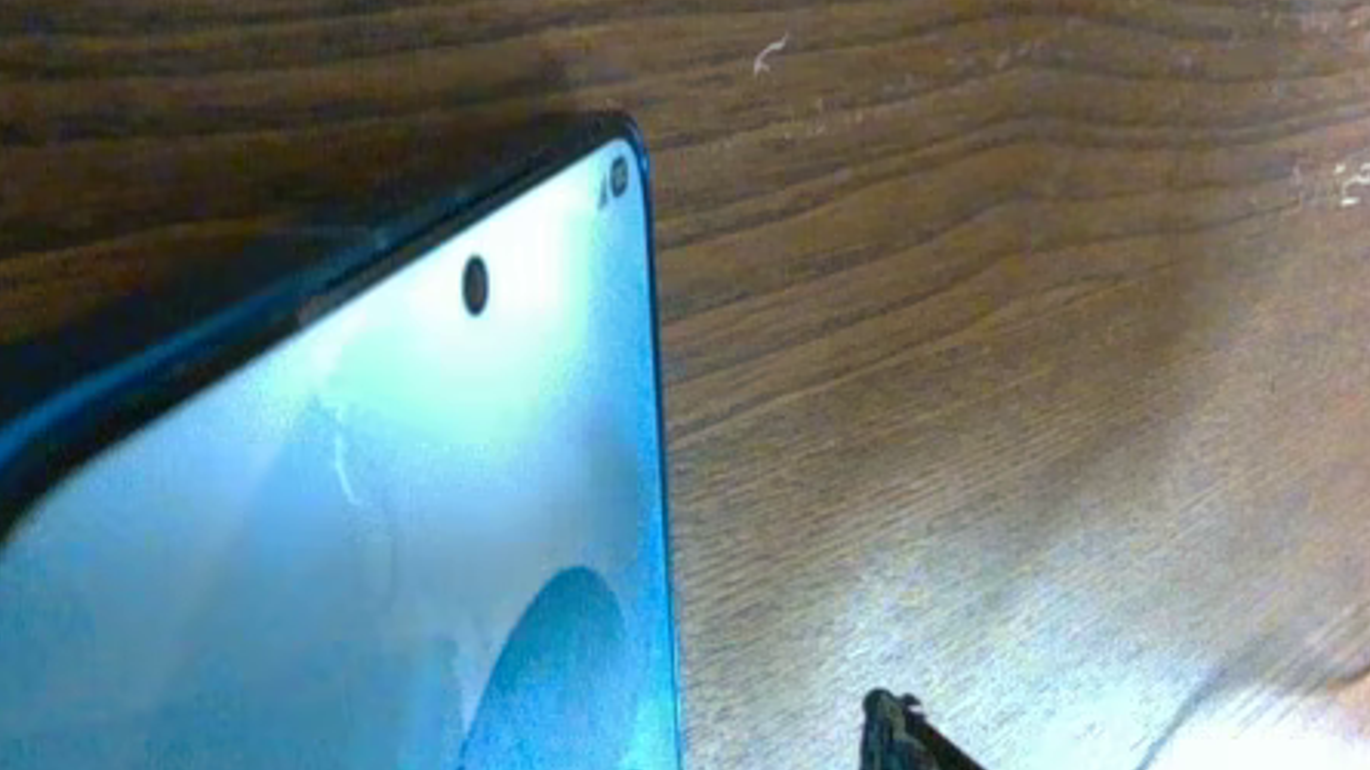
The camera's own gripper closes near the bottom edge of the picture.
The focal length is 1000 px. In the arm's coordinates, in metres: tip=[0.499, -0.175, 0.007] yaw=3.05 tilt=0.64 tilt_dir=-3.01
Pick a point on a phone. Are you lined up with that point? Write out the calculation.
Phone: pixel (177, 666)
Going straight down, the gripper lands at: (573, 710)
Gap right in the picture ~ -0.037 m
Gap up in the picture ~ 0.024 m
Picture right, in the arm's axes = (cos(yaw), sin(yaw)) = (cos(3.05), sin(3.05)) = (-0.996, 0.091)
Picture up, in the arm's axes = (-sin(yaw), cos(yaw)) = (-0.091, -0.996)
Move = gap right * picture right + gap up * picture up = -0.037 * (-0.996, 0.091) + 0.024 * (-0.091, -0.996) = (0.035, -0.027) m
New position = tip + move = (0.499, -0.175) + (0.035, -0.027) = (0.534, -0.202) m
Length of the move = sqrt(0.035**2 + (-0.027)**2) = 0.044 m
Lined up (within 0.02 m)? 0.044 >= 0.02, so no
